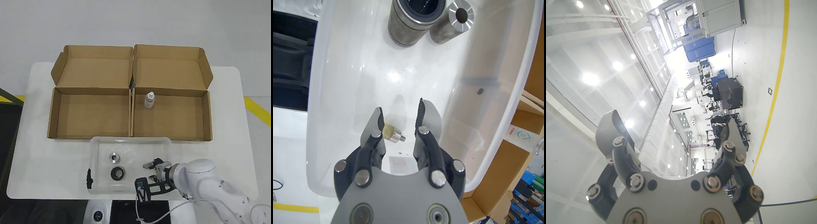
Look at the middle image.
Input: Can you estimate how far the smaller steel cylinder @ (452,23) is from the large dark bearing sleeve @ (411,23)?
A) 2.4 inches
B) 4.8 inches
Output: A
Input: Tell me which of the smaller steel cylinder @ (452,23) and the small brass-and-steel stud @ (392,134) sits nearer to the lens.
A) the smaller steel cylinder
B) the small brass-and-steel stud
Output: A
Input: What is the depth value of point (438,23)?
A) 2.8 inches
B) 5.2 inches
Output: B
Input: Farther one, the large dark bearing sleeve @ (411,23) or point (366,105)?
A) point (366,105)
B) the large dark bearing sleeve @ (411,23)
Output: A
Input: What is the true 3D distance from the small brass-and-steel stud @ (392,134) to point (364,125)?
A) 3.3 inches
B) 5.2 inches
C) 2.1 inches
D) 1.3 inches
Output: C
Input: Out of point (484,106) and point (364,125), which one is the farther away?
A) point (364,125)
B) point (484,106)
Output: A
